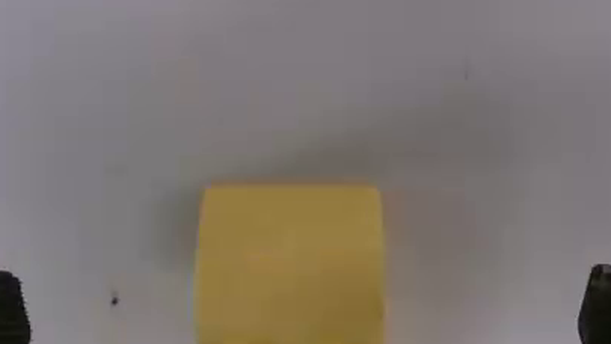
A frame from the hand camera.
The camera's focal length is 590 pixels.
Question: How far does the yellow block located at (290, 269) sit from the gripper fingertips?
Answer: Around 0.008m, I'd say.

